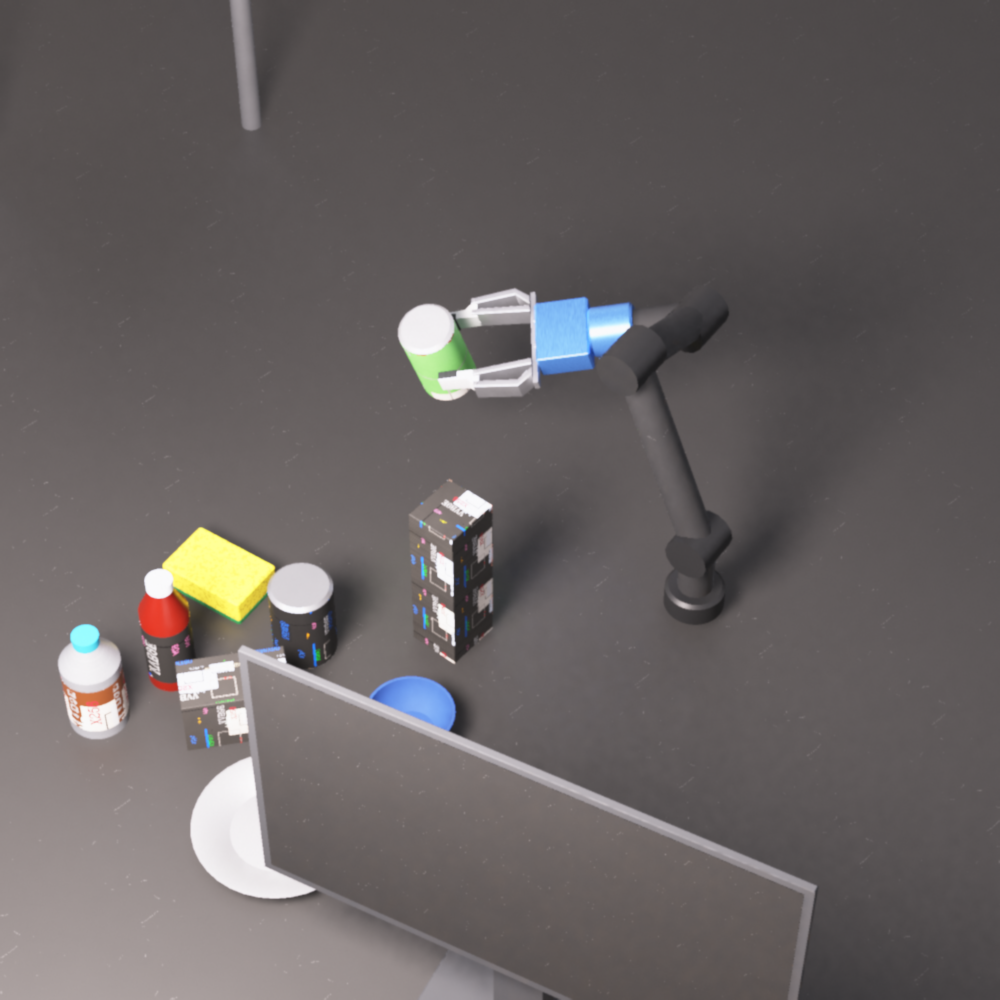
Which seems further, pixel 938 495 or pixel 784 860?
pixel 938 495

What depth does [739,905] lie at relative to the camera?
7.201ft

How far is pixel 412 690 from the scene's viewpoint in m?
2.851

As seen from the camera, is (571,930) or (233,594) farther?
(233,594)

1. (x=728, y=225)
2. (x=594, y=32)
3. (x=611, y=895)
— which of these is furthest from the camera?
(x=594, y=32)

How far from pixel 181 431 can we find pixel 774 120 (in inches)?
39.07

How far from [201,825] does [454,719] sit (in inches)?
12.35

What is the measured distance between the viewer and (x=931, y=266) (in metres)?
3.355

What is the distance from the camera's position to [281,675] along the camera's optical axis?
2.296 metres

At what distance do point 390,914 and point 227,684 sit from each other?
399mm

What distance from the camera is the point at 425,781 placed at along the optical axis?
230.2 cm

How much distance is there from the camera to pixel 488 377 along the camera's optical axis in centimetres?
291.4

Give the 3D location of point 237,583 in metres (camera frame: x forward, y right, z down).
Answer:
(2.938, -0.306, 0.097)

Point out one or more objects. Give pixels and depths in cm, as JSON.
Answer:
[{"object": "can", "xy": [434, 347], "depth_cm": 288.0}, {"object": "bottle", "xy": [94, 684], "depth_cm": 276.0}]

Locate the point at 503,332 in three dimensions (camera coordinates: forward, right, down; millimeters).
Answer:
(3271, 5, -217)

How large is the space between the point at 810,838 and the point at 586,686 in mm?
317

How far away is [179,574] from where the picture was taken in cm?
294.9

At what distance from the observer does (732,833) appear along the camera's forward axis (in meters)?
2.747
